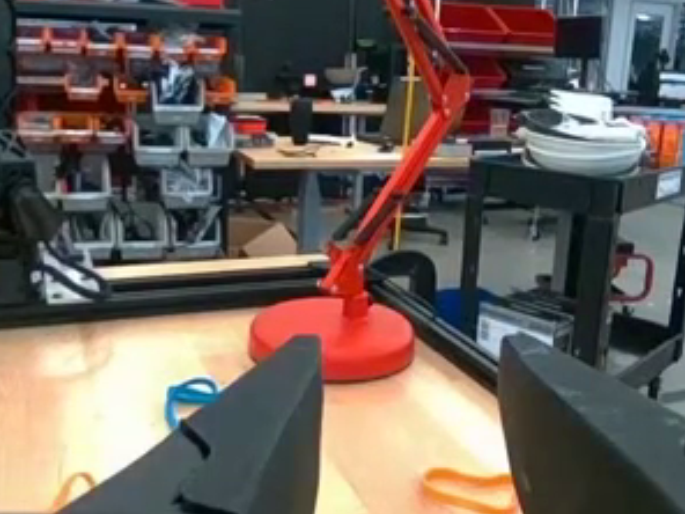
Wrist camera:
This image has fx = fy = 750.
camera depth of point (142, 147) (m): 2.202
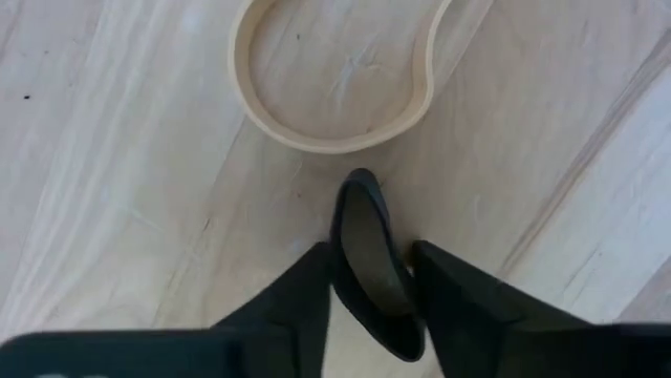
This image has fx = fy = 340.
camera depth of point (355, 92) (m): 0.093
